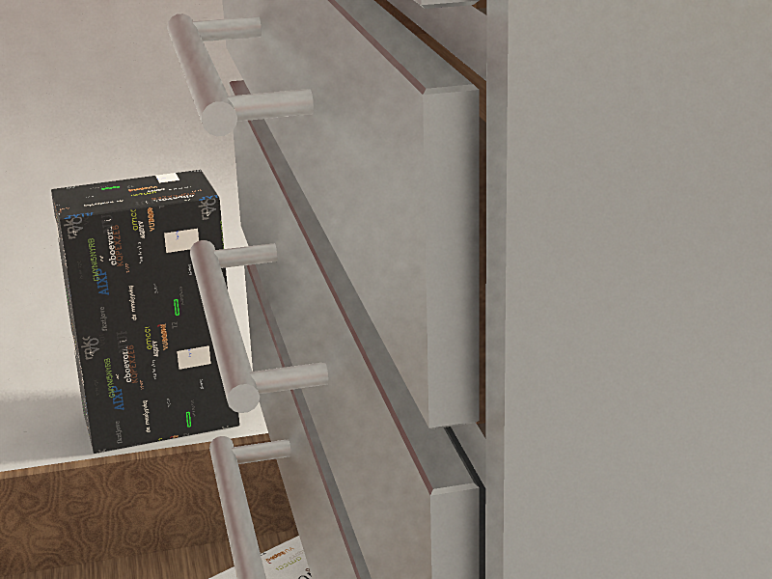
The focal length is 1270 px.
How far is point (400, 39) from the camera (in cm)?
30.1
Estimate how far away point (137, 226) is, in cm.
81.9
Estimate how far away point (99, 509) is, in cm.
71.8
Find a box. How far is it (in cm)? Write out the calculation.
Pixel: (141, 307)
Edges: (133, 178), (170, 438)
Apparent size = √((170 - 133)² + (438 - 178)²) = 263 px
Real size ≈ 18.2 cm
Distance from the camera = focal length × real size / apparent size = 1270 × 18.2 / 263 = 87.9 cm
